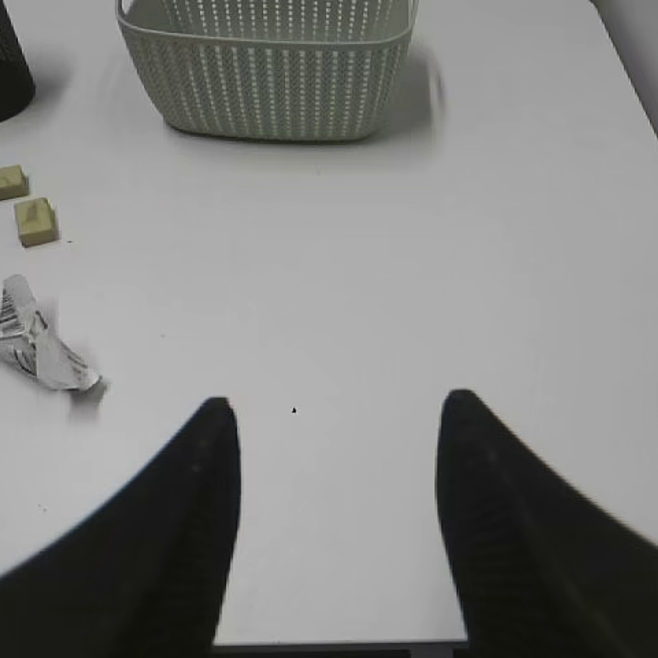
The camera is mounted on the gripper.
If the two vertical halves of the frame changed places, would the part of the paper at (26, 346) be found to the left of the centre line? no
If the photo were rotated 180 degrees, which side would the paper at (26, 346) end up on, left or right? right
